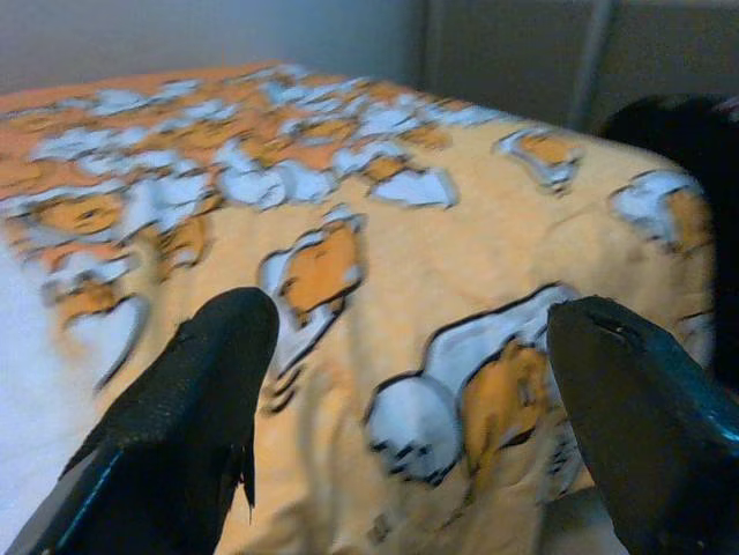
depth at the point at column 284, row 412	34.5 centimetres
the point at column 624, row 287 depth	56.2 centimetres
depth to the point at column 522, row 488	49.9 centimetres
